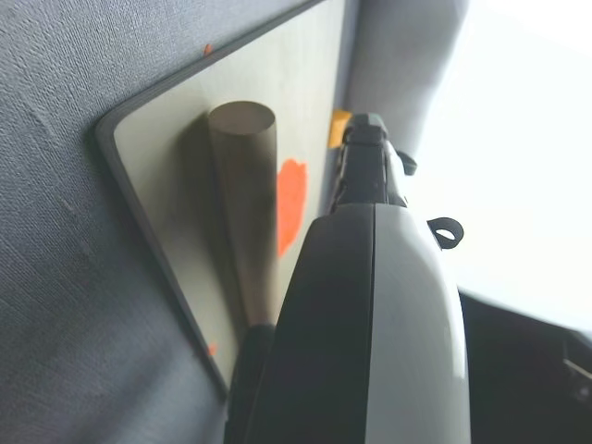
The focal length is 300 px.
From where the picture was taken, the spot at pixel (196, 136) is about 114 millimetres away.
